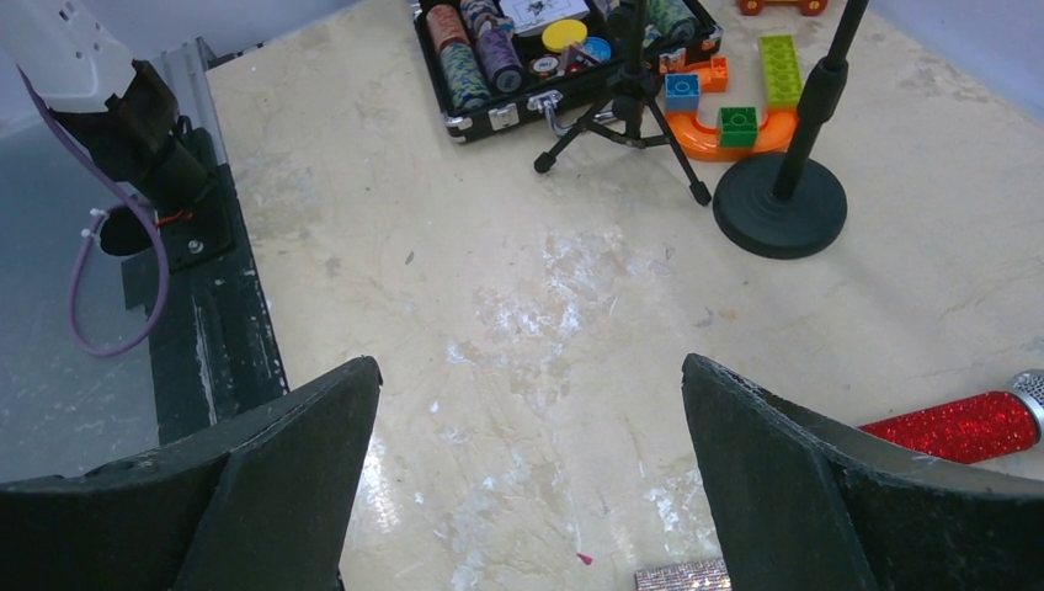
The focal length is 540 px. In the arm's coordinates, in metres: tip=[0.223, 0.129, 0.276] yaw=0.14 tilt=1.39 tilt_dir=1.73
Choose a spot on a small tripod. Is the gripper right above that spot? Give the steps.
Small tripod: at (632, 91)
Going straight down, the gripper lands at: (582, 547)
Error right in the picture ≈ 0.068 m
Error up in the picture ≈ 0.335 m
Picture right, in the arm's axes = (cos(yaw), sin(yaw)) = (cos(0.14), sin(0.14)) = (0.990, 0.140)
Picture up, in the arm's axes = (-sin(yaw), cos(yaw)) = (-0.140, 0.990)
Move = error right × picture right + error up × picture up = 0.068 × (0.990, 0.140) + 0.335 × (-0.140, 0.990) = (0.020, 0.341) m
Target = tip + move = (0.223, 0.129) + (0.020, 0.341) = (0.243, 0.470) m
Length of the move = √(0.020² + 0.341²) = 0.342 m
Lined up (within 0.02 m)? 0.342 ≥ 0.02, so no
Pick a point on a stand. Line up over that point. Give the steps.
Stand: at (781, 203)
Going straight down, the gripper lands at: (582, 547)
Error right in the picture ≈ 0.188 m
Error up in the picture ≈ 0.260 m
Picture right, in the arm's axes = (cos(yaw), sin(yaw)) = (cos(0.14), sin(0.14)) = (0.990, 0.140)
Picture up, in the arm's axes = (-sin(yaw), cos(yaw)) = (-0.140, 0.990)
Move = error right × picture right + error up × picture up = 0.188 × (0.990, 0.140) + 0.260 × (-0.140, 0.990) = (0.150, 0.284) m
Target = tip + move = (0.223, 0.129) + (0.150, 0.284) = (0.373, 0.413) m
Length of the move = √(0.150² + 0.284²) = 0.321 m
Already lined up (within 0.02 m)? 0.321 ≥ 0.02, so no
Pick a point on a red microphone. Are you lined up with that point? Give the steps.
Red microphone: at (973, 430)
Going straight down, the gripper lands at: (582, 547)
Error right in the picture ≈ 0.252 m
Error up in the picture ≈ 0.054 m
Picture right, in the arm's axes = (cos(yaw), sin(yaw)) = (cos(0.14), sin(0.14)) = (0.990, 0.140)
Picture up, in the arm's axes = (-sin(yaw), cos(yaw)) = (-0.140, 0.990)
Move = error right × picture right + error up × picture up = 0.252 × (0.990, 0.140) + 0.054 × (-0.140, 0.990) = (0.242, 0.089) m
Target = tip + move = (0.223, 0.129) + (0.242, 0.089) = (0.465, 0.218) m
Length of the move = √(0.242² + 0.089²) = 0.258 m
Lined up (within 0.02 m)? 0.258 ≥ 0.02, so no
